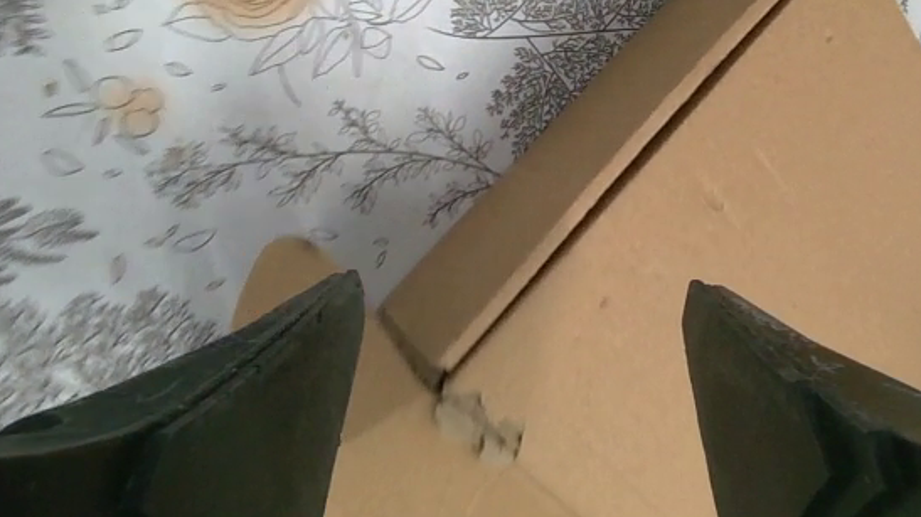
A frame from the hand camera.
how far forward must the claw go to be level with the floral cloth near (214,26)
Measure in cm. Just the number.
8.6

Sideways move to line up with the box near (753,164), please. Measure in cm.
6.6 right

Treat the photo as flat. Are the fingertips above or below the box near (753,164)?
below

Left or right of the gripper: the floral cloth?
left

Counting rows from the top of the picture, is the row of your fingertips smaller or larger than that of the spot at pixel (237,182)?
larger

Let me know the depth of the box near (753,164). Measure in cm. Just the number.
20.9

